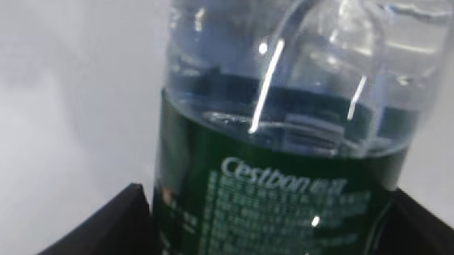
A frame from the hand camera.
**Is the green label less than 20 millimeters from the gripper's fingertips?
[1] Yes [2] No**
2

